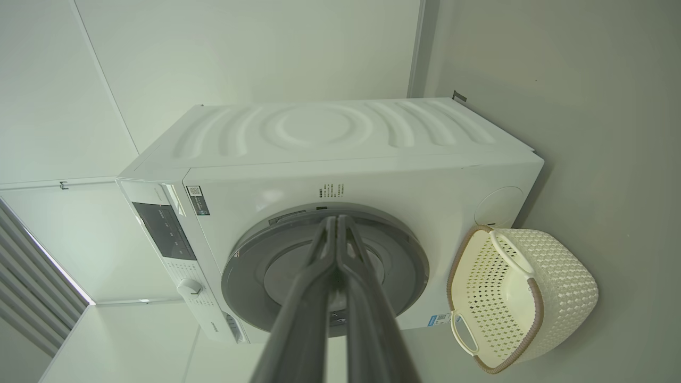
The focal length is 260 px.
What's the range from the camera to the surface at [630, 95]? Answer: 30.5 centimeters.
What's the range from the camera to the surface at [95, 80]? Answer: 80.3 centimeters.
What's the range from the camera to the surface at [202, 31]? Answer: 77.6 centimeters.
